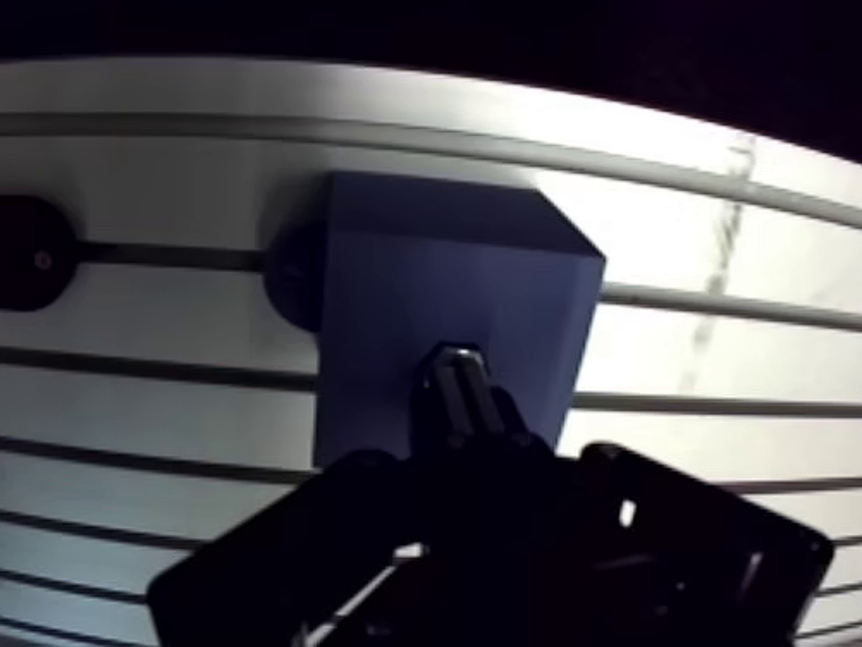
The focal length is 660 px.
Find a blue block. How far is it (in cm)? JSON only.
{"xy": [463, 265], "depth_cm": 16.6}
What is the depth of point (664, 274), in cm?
23.9
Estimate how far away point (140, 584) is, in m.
0.323
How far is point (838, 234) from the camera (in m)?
0.227
